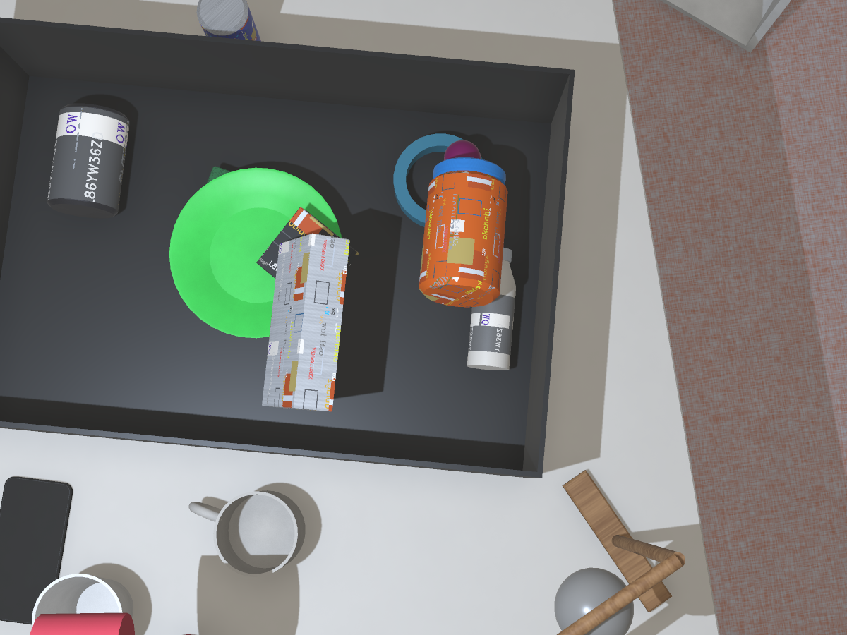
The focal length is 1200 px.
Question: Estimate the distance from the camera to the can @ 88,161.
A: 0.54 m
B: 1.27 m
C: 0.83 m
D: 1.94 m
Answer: B

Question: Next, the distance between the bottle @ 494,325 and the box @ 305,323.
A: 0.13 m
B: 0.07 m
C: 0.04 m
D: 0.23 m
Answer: D

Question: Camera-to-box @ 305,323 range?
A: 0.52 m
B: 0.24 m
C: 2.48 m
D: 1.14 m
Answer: D

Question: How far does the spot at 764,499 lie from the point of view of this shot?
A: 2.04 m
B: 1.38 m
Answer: A

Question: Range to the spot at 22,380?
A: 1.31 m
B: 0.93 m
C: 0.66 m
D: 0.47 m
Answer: A

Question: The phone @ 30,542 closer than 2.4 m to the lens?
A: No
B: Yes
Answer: B

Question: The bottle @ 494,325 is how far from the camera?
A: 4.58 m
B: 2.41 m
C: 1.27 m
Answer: C

